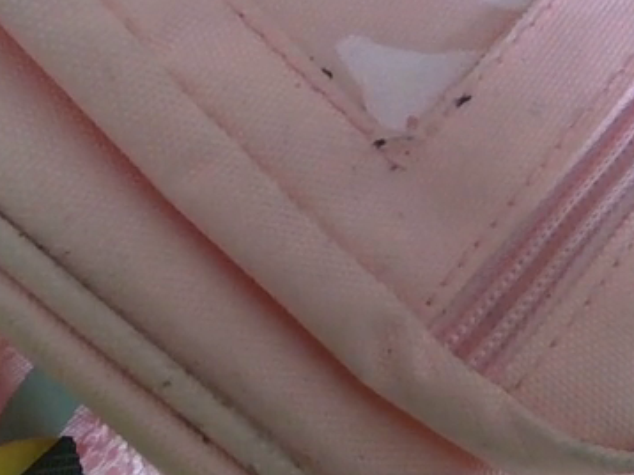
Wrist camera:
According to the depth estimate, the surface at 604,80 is 10 cm from the camera.
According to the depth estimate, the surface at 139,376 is 9 cm from the camera.
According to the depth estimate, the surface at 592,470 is 9 cm from the camera.
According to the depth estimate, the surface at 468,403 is 9 cm from the camera.
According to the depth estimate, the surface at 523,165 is 10 cm from the camera.
